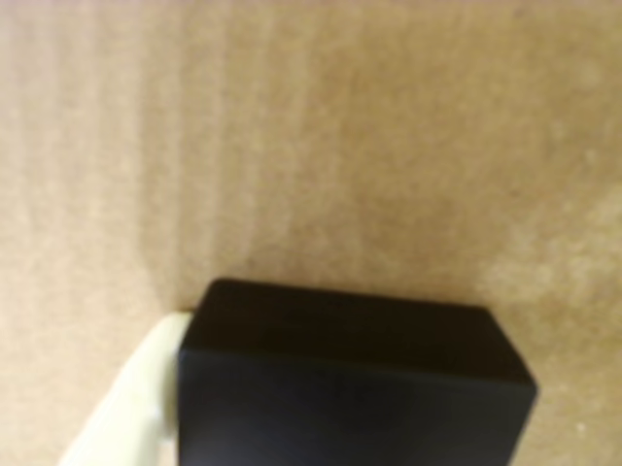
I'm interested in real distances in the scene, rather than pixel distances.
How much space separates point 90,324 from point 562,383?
62 millimetres

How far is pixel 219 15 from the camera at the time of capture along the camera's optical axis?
84 millimetres

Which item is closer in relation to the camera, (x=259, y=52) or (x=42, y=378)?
(x=259, y=52)

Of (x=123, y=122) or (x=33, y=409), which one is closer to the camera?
(x=123, y=122)

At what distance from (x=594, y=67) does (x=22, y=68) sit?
0.06m

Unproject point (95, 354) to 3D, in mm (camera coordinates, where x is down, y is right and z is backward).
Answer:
(17, -28, -108)

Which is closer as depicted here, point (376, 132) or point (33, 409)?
point (376, 132)

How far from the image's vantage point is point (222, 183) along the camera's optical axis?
0.10m

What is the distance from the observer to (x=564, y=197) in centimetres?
9.5

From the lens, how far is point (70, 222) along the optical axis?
9.8cm

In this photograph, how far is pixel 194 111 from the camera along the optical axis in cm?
9.0

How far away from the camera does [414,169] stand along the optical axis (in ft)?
0.31

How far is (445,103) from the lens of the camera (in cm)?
8.9

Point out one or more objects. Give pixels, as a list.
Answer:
- block (354,384)

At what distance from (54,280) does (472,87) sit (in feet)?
0.18

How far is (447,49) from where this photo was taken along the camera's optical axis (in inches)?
3.39

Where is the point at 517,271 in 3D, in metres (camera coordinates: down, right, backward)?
(0.006, 0.024, -0.100)
